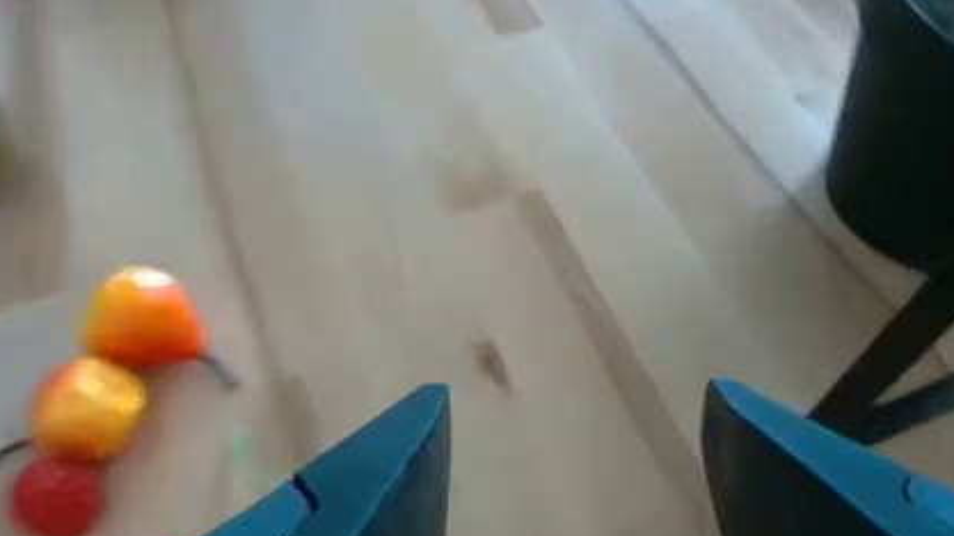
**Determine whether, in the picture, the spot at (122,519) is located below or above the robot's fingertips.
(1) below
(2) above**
1

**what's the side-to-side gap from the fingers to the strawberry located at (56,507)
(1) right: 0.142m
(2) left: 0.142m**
2

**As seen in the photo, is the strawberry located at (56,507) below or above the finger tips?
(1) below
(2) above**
1

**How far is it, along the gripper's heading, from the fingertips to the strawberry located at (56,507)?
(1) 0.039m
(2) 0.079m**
2

